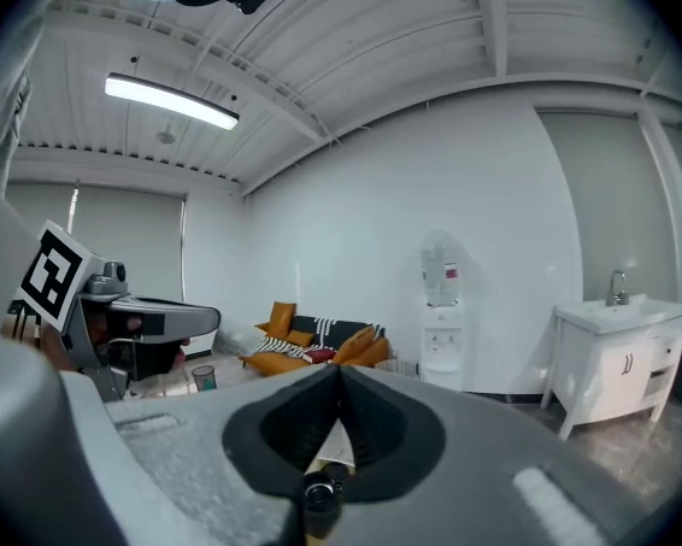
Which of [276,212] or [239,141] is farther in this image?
[276,212]

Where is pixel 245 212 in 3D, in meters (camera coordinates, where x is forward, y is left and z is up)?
(3.168, 1.840, 1.164)

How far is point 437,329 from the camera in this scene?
46.27 inches

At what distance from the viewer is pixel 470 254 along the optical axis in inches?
51.14

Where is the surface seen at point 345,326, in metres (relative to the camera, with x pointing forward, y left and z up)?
(1.916, -0.047, -0.569)

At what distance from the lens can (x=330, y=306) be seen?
2087 mm

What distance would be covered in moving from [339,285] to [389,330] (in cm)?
72.7

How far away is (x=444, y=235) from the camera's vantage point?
132.8cm

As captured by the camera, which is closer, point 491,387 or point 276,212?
point 491,387

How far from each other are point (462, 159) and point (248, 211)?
341.2 cm

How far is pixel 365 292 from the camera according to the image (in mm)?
1839

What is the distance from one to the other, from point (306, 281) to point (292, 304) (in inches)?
16.40

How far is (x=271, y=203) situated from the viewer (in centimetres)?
275.5

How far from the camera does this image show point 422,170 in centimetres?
149.2

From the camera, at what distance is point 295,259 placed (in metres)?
2.416

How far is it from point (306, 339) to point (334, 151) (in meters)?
2.340

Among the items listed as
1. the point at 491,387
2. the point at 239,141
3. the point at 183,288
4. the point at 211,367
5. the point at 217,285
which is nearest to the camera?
the point at 491,387

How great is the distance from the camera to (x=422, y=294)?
152.3 cm

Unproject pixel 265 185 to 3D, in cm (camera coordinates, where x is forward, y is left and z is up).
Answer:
(288.0, 131.7, 155.1)

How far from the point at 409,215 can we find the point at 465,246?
565 millimetres

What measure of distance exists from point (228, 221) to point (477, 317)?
3768 millimetres

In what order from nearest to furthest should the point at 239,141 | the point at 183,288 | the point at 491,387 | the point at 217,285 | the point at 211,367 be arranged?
the point at 491,387 < the point at 211,367 < the point at 239,141 < the point at 183,288 < the point at 217,285

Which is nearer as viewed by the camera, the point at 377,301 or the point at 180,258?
the point at 377,301
